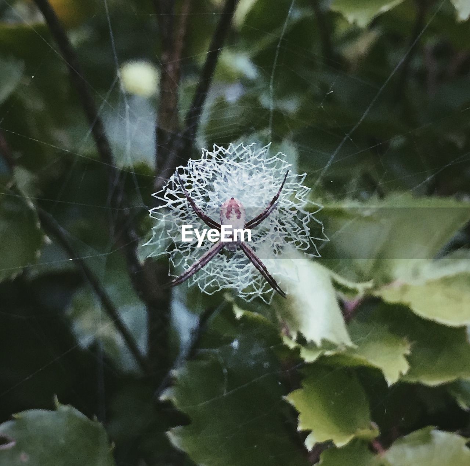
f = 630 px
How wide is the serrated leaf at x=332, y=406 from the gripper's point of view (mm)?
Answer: roughly 20 mm
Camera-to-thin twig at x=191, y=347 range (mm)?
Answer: roughly 164 mm
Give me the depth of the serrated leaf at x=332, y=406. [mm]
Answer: roughly 138 mm
